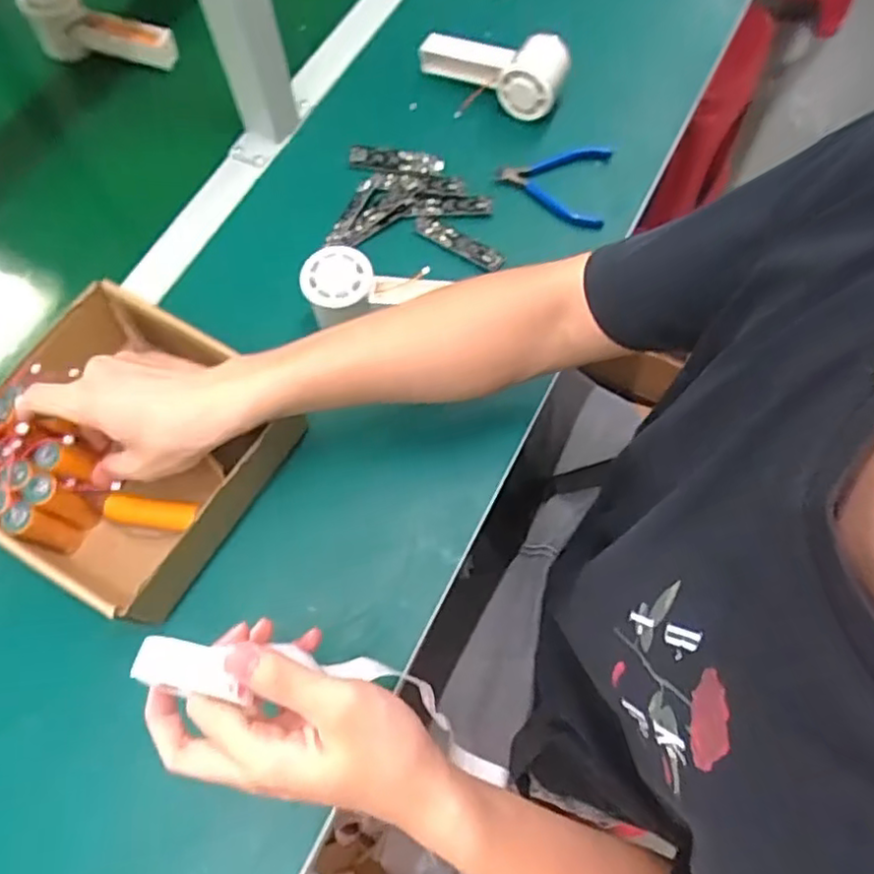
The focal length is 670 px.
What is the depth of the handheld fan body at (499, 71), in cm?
68.1
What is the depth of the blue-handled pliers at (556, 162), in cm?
65.9
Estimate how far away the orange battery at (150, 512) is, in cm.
51.6
